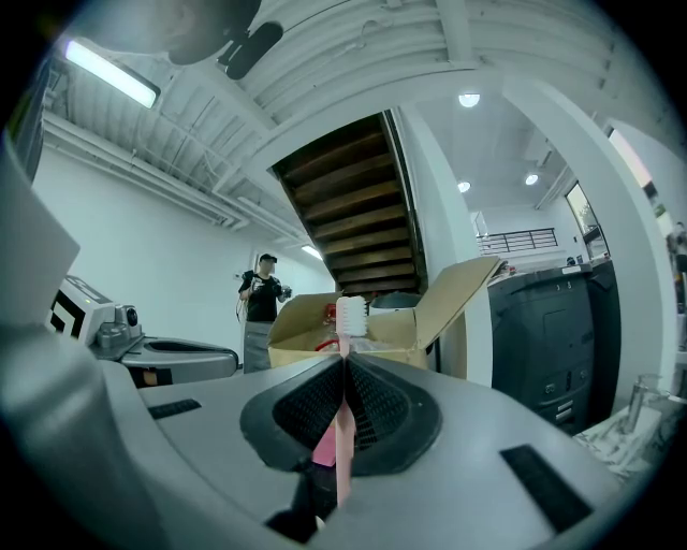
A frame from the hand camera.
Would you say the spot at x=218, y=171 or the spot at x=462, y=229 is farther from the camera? the spot at x=218, y=171
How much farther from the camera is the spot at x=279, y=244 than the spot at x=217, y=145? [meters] 1.92 m
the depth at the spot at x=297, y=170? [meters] 1.52 m
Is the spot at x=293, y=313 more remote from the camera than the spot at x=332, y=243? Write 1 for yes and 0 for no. 0
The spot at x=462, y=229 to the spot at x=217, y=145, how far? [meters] 2.30 m
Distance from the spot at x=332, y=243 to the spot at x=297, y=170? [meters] 1.01 m
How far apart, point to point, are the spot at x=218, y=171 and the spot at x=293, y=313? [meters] 2.19 m
